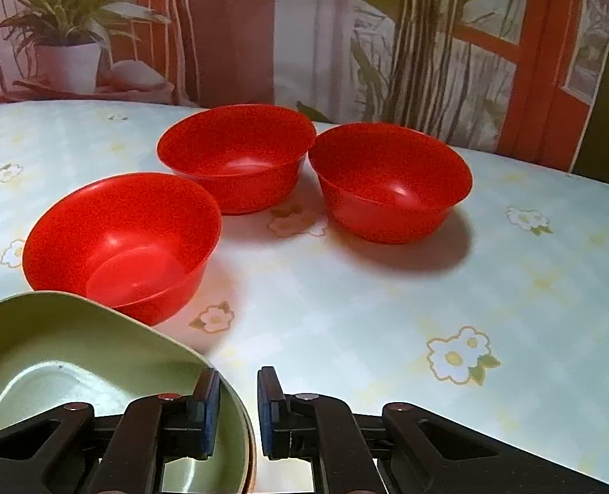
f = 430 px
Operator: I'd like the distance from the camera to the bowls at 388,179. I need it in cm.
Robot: Looks like 34.4 centimetres.
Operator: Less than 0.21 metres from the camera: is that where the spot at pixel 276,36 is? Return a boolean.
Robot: False
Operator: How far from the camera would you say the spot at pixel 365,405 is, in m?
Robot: 0.207 metres from the camera.
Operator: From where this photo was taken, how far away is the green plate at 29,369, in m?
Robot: About 0.166 metres.
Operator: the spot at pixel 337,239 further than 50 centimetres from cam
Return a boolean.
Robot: False
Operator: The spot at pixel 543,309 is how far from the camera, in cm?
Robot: Roughly 26.4 centimetres.
